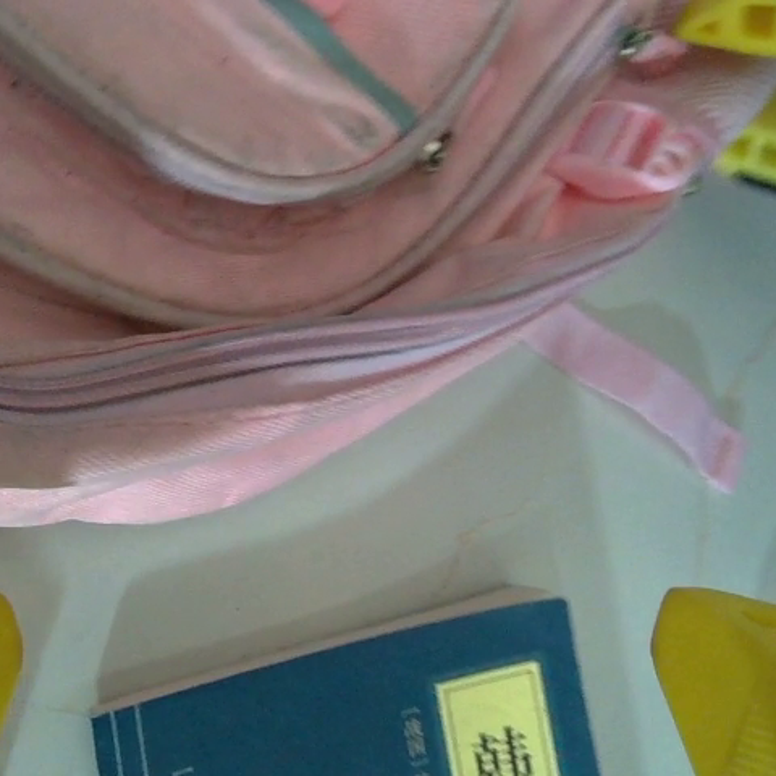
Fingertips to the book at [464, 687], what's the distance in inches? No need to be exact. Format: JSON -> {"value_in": 4}
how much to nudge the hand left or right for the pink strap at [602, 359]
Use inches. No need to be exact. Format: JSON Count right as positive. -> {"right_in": 4}
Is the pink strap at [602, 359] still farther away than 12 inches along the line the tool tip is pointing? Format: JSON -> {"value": false}
